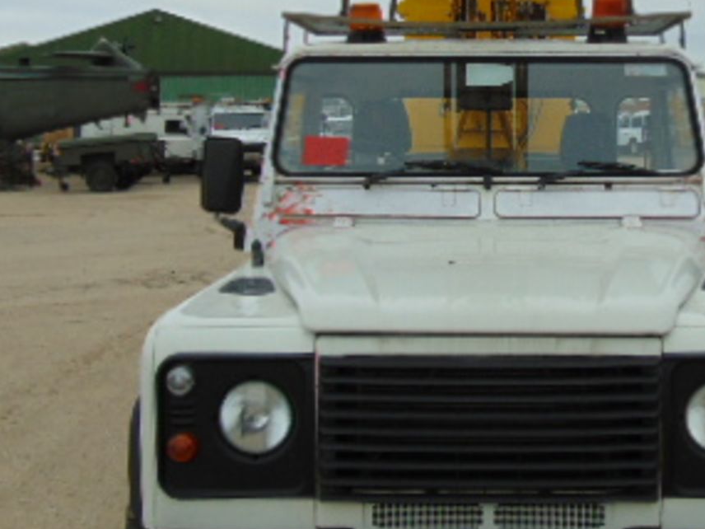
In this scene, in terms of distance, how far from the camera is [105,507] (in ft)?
17.3

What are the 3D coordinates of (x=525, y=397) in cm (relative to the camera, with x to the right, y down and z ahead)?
(42, 32, 294)

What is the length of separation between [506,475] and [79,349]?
611 centimetres

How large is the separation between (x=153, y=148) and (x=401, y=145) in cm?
2101

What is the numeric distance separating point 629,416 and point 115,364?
18.5 ft

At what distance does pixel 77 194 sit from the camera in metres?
24.2

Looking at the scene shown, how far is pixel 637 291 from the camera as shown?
10.4 ft

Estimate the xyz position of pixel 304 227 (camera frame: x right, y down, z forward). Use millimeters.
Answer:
(-168, -133, 4318)

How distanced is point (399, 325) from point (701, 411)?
77 centimetres

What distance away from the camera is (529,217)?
13.8 ft

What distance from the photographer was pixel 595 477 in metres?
2.93

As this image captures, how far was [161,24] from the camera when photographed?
163 feet

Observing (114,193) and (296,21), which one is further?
(114,193)

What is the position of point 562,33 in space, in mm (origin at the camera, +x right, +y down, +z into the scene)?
(867, -956, 4875)

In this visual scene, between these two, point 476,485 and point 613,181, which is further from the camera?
point 613,181

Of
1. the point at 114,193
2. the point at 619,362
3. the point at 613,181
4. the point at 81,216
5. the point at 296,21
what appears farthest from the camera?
the point at 114,193

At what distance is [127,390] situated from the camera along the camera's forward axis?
7.28m

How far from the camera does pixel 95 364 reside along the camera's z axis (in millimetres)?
8127

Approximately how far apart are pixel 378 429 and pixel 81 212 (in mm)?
17605

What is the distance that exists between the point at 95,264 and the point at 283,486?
10.6m

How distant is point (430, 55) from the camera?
177 inches

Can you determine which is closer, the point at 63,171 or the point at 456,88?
the point at 456,88

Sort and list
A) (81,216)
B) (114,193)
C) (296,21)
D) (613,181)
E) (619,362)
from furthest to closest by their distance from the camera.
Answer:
1. (114,193)
2. (81,216)
3. (296,21)
4. (613,181)
5. (619,362)
